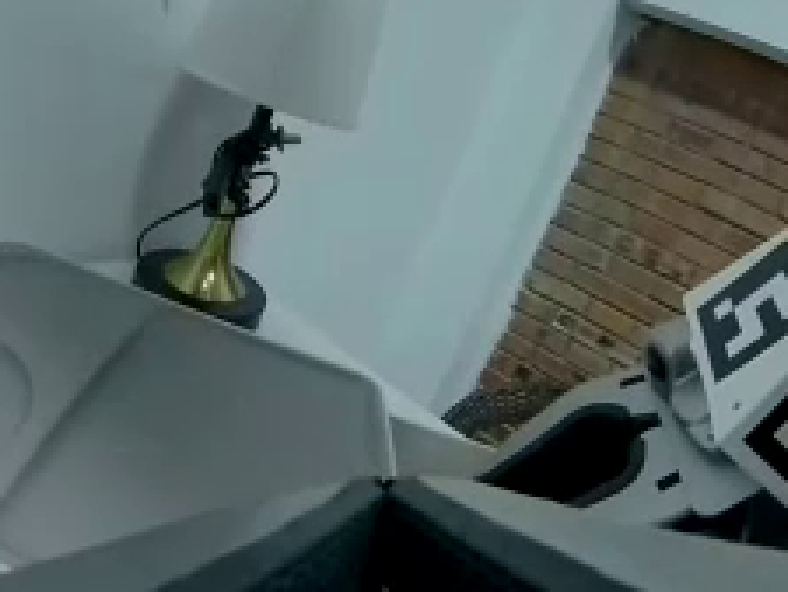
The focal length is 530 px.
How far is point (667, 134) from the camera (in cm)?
115.7
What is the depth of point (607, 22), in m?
1.06
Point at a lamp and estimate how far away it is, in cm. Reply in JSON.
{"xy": [292, 26], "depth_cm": 38.3}
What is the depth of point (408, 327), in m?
1.22
